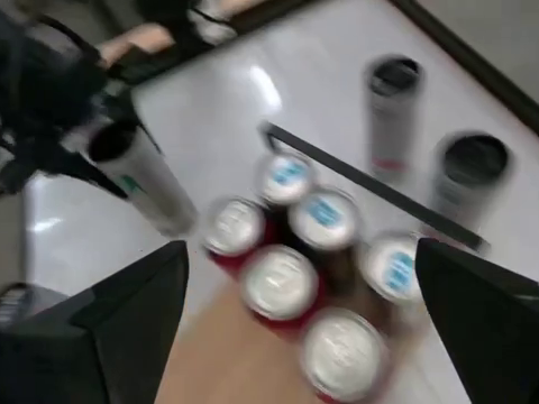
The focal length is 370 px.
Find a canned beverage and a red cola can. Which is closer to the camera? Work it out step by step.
Canned beverage: pixel (239, 230), depth ≈ 30.4 cm
Red cola can: pixel (282, 287), depth ≈ 27.0 cm
Depths: 27.0 < 30.4
Closer to the camera: red cola can
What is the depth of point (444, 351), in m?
0.367
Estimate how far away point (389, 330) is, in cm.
31.8
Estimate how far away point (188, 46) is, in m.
0.697
